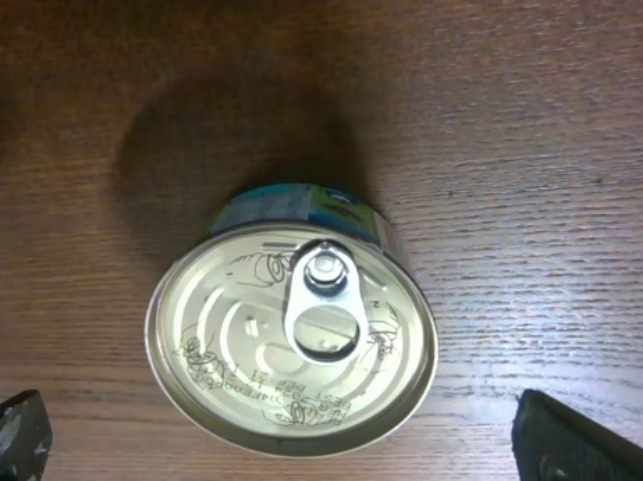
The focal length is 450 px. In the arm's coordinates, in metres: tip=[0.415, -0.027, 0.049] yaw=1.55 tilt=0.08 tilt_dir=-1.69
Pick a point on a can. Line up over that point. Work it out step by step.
Can: pixel (291, 341)
Going straight down, the gripper lands at: (292, 340)
Gap right in the image ≈ 0.000 m
Gap up in the image ≈ 0.000 m
Image right, in the arm's axes = (cos(yaw), sin(yaw)) = (cos(1.55), sin(1.55)) = (0.021, 1.000)
Image up, in the arm's axes = (-sin(yaw), cos(yaw)) = (-1.000, 0.021)
Move = gap right · image right + gap up · image up = 0.000 · (0.021, 1.000) + 0.000 · (-1.000, 0.021) = (0.000, 0.000) m
New position = tip + move = (0.415, -0.027) + (0.000, 0.000) = (0.415, -0.027) m
Distance to move = √(0.000² + 0.000²) = 0.000 m
Lined up before the move (within 0.02 m)? 0.000 < 0.02, so yes
